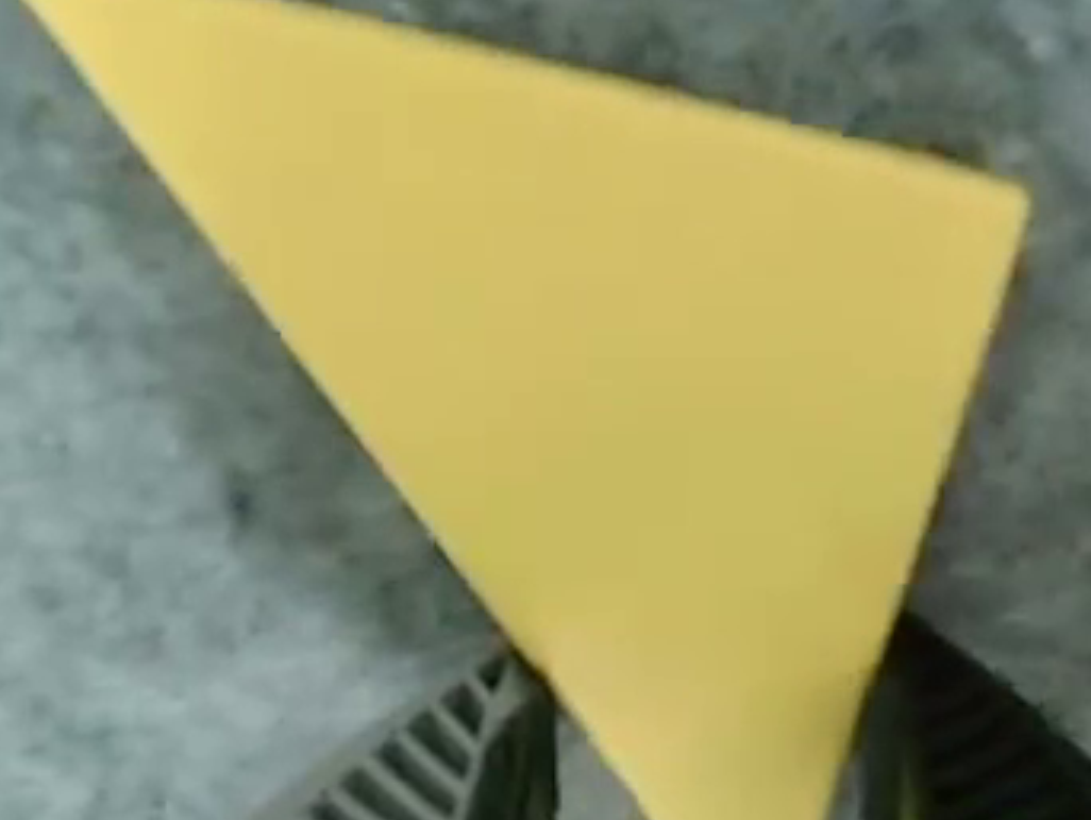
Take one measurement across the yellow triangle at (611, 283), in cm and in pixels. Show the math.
Physical span: about 4.3 cm
Edge pixels: (377, 462), (810, 131)
Apparent span = sqrt((810 - 377)^2 + (462 - 131)^2) = 545 px
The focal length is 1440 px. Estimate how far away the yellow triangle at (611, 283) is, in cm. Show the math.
Depth = focal length * physical span / apparent span = 1440 * 4.3 / 545 = 11.4 cm
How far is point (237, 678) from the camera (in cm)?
13.2
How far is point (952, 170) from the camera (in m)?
0.10
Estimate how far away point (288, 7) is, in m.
0.10
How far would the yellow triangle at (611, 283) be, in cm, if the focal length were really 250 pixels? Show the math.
Depth = focal length * physical span / apparent span = 250 * 4.3 / 545 = 2.0 cm
